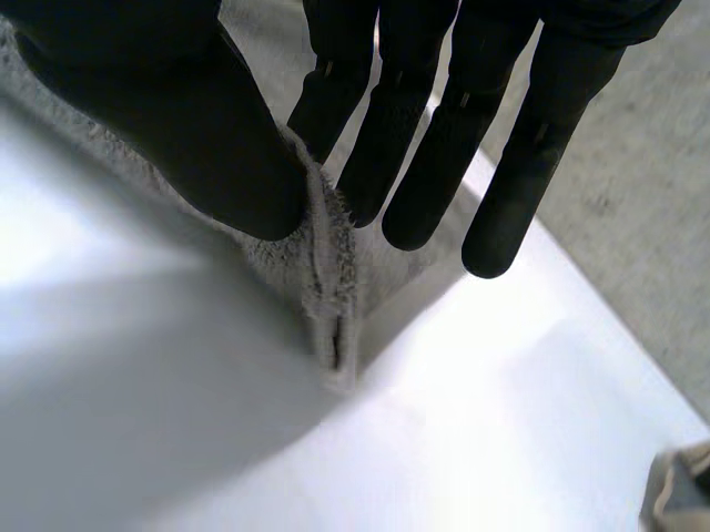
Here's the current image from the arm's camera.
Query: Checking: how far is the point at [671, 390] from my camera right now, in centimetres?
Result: roughly 51.2 centimetres
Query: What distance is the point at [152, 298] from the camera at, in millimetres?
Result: roughly 153 millimetres
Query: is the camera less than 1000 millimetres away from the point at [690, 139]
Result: yes
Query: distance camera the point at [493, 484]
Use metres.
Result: roughly 0.206 metres
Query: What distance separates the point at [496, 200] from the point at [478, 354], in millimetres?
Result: roughly 169 millimetres
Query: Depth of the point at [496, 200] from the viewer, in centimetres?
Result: roughly 12.0 centimetres
